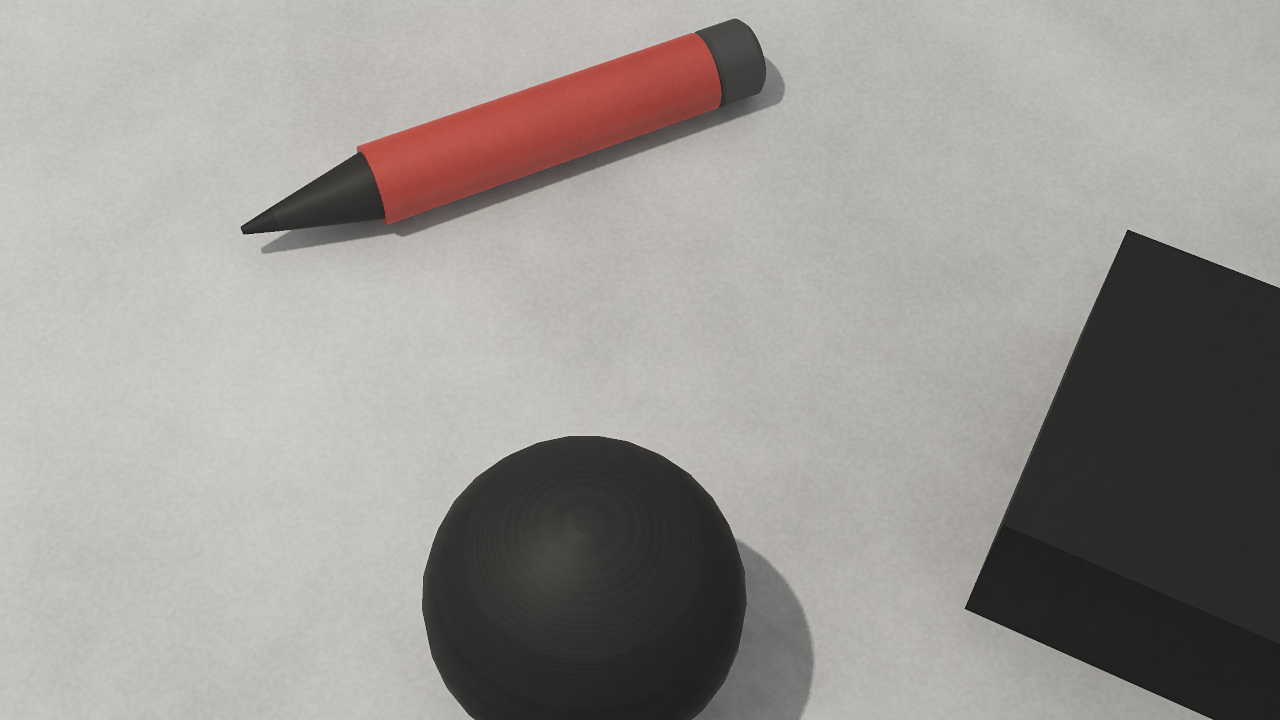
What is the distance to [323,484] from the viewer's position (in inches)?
9.38

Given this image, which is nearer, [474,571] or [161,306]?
[474,571]

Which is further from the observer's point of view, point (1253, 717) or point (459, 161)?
point (459, 161)

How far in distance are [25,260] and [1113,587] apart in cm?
16.6

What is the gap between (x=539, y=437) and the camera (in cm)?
24.3

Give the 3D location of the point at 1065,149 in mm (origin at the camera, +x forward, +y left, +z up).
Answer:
(274, -69, 34)

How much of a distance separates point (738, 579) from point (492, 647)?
1.22 inches

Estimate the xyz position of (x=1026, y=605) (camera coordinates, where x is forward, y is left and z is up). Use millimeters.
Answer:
(222, -51, -32)

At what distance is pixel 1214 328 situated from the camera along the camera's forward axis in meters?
0.23

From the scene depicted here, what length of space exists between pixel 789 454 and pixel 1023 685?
46mm

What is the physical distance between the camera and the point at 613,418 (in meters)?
0.24

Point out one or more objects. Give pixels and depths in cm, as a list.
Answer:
- ball (584, 587): 18.9 cm

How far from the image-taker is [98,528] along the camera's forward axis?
234 millimetres

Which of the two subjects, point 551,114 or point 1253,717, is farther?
point 551,114

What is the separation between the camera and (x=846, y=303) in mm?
257

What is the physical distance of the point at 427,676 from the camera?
0.22 meters

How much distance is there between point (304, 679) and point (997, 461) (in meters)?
0.10

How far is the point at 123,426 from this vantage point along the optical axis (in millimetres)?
242
